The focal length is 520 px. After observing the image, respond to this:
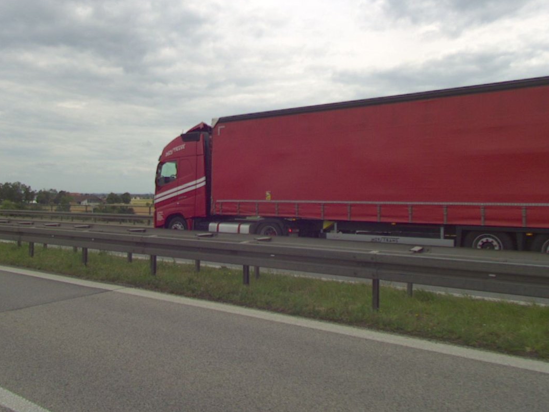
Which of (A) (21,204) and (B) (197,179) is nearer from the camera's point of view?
(B) (197,179)

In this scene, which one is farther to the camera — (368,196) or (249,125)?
(249,125)

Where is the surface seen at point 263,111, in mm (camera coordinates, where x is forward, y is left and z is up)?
(15269, 327, 2699)

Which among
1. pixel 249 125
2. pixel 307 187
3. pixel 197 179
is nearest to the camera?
pixel 307 187

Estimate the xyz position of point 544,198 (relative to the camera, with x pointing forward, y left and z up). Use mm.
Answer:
(11402, -5439, 167)

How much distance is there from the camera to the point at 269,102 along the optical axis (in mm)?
15054

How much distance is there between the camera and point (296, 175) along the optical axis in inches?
577

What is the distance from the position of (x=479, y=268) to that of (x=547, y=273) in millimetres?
583

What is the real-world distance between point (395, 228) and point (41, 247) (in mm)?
8631

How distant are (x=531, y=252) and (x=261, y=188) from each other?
9468 millimetres

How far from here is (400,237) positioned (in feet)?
26.1

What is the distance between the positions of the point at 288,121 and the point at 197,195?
4.04 m

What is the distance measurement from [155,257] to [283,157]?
512 cm

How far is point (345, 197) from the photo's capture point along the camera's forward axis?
14.0 meters

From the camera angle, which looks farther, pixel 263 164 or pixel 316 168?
pixel 263 164

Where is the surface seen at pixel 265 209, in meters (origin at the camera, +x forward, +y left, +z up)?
(16.73, 0.32, -0.11)

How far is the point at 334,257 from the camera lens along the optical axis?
6576 mm

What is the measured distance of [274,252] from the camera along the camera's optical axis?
7001mm

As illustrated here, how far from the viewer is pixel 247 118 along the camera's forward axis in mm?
15837

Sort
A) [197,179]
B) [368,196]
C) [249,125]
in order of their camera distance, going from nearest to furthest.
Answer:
[368,196] < [249,125] < [197,179]

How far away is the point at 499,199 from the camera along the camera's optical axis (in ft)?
38.9

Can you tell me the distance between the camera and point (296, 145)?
14677 mm

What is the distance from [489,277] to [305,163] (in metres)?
9.24
